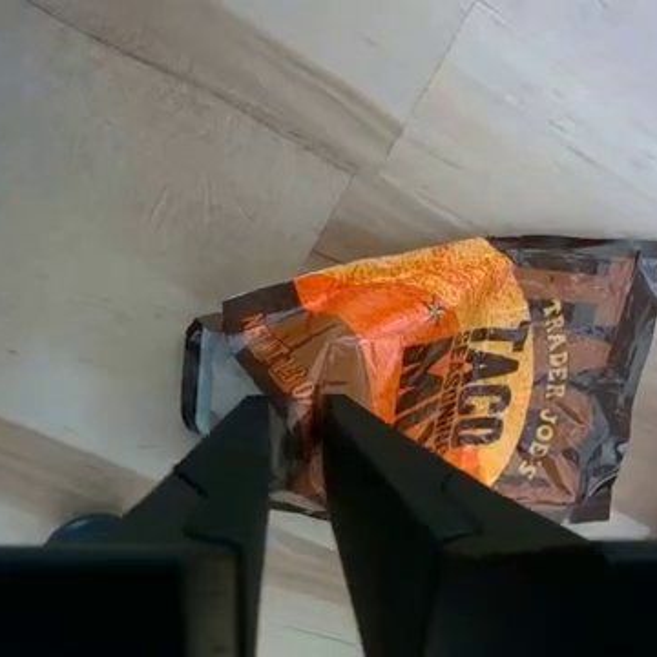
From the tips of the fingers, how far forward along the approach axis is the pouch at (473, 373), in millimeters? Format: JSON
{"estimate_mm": 23}
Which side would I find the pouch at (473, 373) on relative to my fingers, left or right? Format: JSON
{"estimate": "right"}
